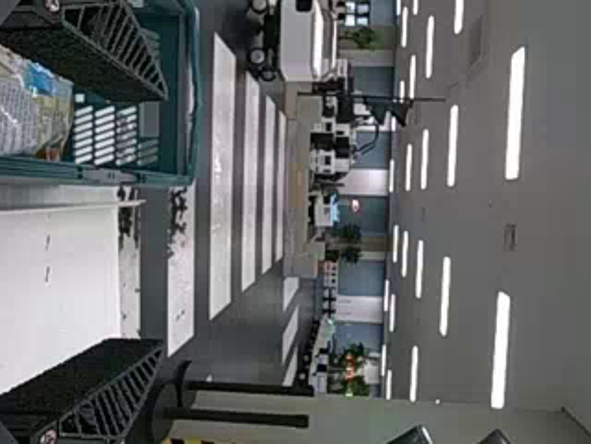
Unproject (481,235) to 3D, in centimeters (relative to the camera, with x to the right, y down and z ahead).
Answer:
(224.6, 16.8, 471.6)

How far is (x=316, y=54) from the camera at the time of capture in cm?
408.0

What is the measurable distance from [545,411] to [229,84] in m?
3.572

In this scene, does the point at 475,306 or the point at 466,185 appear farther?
the point at 466,185

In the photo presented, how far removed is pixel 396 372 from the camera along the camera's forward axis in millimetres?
10657

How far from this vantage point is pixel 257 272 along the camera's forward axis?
15.863ft

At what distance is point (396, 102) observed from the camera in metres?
6.176

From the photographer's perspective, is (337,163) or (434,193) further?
(337,163)

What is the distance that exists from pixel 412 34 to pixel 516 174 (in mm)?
7890

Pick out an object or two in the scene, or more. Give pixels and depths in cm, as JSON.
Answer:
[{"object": "snack bag", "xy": [17, 111], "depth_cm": 35.8}, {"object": "crate", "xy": [93, 169], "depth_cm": 30.0}]

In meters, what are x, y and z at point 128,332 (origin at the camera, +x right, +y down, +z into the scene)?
(-0.836, 0.553, 2.057)

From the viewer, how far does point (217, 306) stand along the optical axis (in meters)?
3.404

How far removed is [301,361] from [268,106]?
6.268m

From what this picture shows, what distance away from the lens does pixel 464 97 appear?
5.639 m

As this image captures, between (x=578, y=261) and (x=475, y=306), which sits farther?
(x=475, y=306)

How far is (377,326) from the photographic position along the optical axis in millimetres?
13043

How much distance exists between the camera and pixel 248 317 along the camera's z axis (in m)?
4.442

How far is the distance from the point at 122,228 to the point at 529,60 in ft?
12.229
